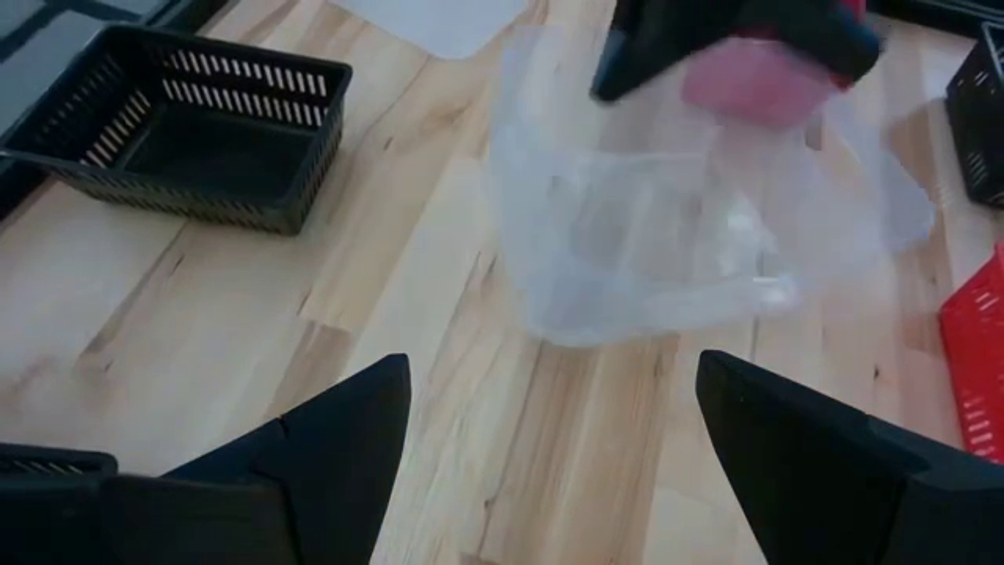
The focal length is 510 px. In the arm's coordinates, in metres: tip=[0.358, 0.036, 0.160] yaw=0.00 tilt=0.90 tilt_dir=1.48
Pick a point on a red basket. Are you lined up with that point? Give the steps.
Red basket: at (970, 316)
Going straight down, the gripper lands at: (492, 500)
Error right in the image ≈ 0.284 m
Error up in the image ≈ 0.101 m
Image right, in the arm's axes = (cos(yaw), sin(yaw)) = (cos(0.00), sin(0.00)) = (1.000, 0.000)
Image up, in the arm's axes = (-sin(yaw), cos(yaw)) = (0.000, 1.000)
Move = error right × image right + error up × image up = 0.284 × (1.000, 0.000) + 0.101 × (0.000, 1.000) = (0.284, 0.101) m
Target = tip + move = (0.358, 0.036) + (0.284, 0.101) = (0.642, 0.137) m
Distance to move = √(0.284² + 0.101²) = 0.301 m
Lined up (within 0.02 m)? 0.301 ≥ 0.02, so no
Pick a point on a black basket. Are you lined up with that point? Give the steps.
Black basket: at (182, 124)
Going straight down, the gripper lands at: (492, 500)
Error right in the image ≈ -0.214 m
Error up in the image ≈ 0.231 m
Image right, in the arm's axes = (cos(yaw), sin(yaw)) = (cos(0.00), sin(0.00)) = (1.000, 0.000)
Image up, in the arm's axes = (-sin(yaw), cos(yaw)) = (0.000, 1.000)
Move = error right × image right + error up × image up = -0.214 × (1.000, 0.000) + 0.231 × (0.000, 1.000) = (-0.214, 0.231) m
Target = tip + move = (0.358, 0.036) + (-0.214, 0.231) = (0.144, 0.267) m
Distance to move = √((-0.214)² + 0.231²) = 0.315 m
Lined up (within 0.02 m)? 0.315 ≥ 0.02, so no
